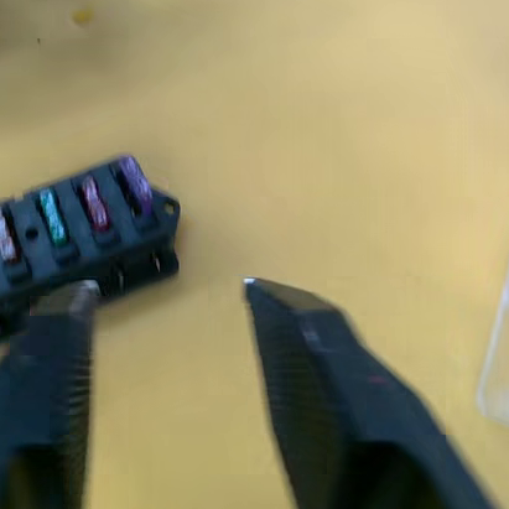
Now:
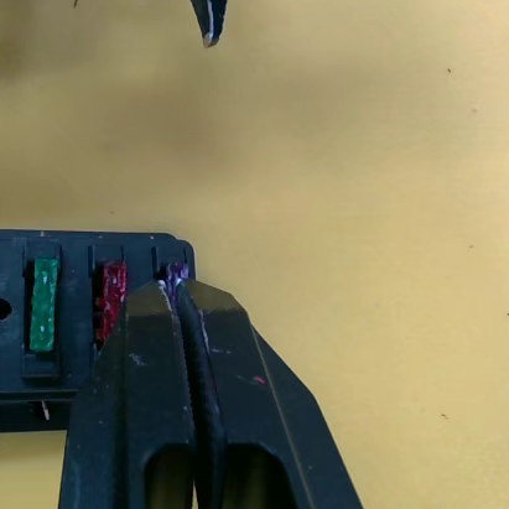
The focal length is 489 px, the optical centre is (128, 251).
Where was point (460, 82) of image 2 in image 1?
[320, 64]
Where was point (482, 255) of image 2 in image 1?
[356, 168]
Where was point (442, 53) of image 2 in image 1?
[305, 48]
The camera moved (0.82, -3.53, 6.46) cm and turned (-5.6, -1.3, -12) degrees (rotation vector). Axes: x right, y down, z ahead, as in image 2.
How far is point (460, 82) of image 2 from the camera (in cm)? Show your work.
In image 1: (320, 64)
Lens distortion: too large to triangulate
Estimated depth ≈ 15.8 cm
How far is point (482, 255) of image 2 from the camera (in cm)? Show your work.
In image 1: (356, 168)
Lens distortion: too large to triangulate
Estimated depth ≈ 13.9 cm
